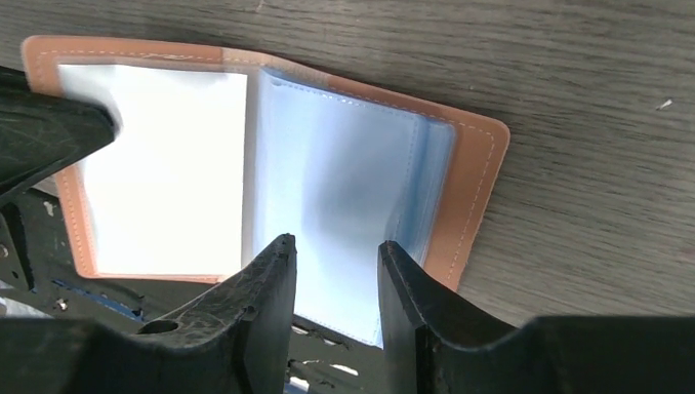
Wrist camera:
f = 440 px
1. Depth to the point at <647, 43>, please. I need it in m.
Estimated at 0.109 metres.
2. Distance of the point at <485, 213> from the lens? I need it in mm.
About 145 millimetres.
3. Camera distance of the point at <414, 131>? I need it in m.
Estimated at 0.138 metres.
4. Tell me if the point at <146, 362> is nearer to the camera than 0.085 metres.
yes
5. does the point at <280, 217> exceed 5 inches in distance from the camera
yes
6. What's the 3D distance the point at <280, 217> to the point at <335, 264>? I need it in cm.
That's roughly 2.9 centimetres.
